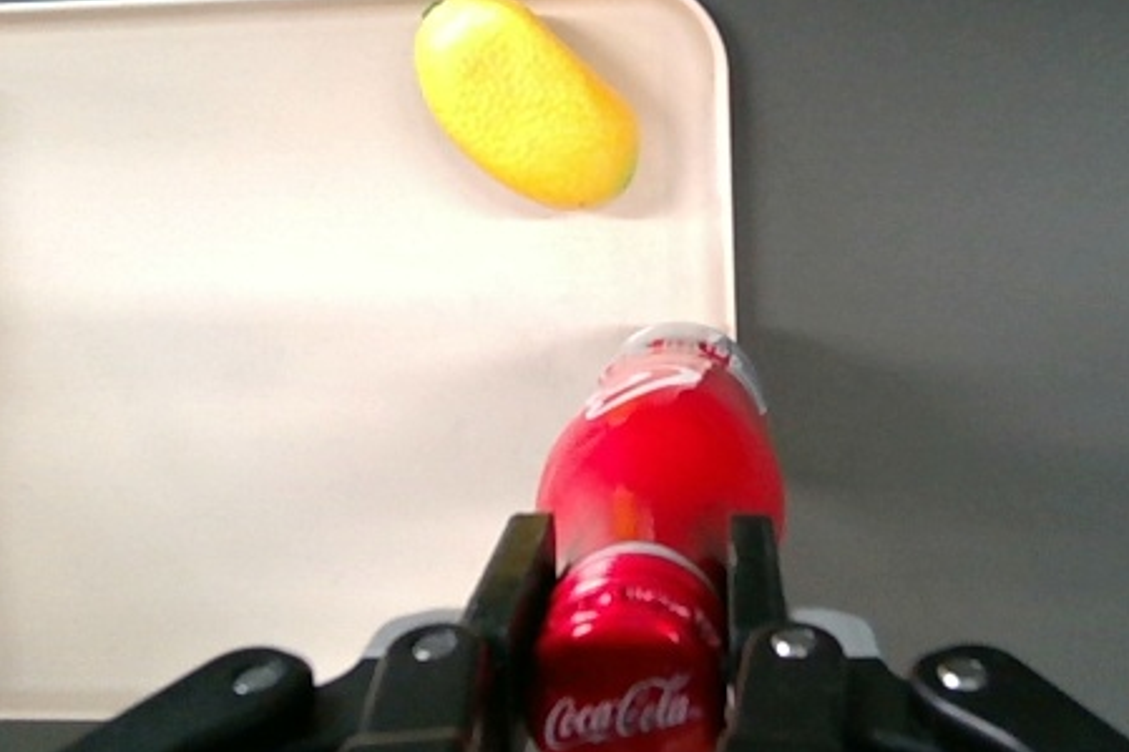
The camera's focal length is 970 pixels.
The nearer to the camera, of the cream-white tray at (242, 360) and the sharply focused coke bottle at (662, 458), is the sharply focused coke bottle.
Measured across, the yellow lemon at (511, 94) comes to 4.6 centimeters.
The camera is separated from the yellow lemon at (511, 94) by 30.0 centimeters.
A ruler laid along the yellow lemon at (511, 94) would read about 8.3 centimeters.
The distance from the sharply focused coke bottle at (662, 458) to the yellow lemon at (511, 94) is 16.0 centimeters.
